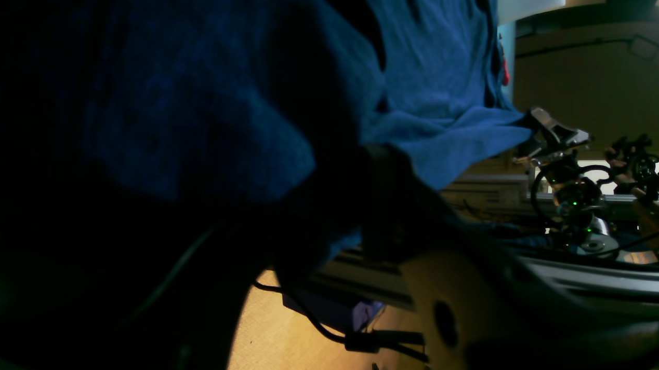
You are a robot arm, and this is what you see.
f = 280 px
Question: Q: distance between pixel (470, 194) and pixel (347, 279) (millimeters)?
Answer: About 777 millimetres.

Question: Straight-line distance, pixel (358, 287) to pixel (348, 281) (millimeters)?
Answer: About 13 millimetres.

Question: I'd like the distance from the camera to pixel (348, 281). Use millimeters.
Answer: About 321 millimetres.

Question: What's the distance from my viewpoint to pixel (470, 194) (millimeters)?
Answer: About 944 millimetres.

Question: Let me know the depth of pixel (346, 270). Use millimeters.
Answer: About 322 millimetres.

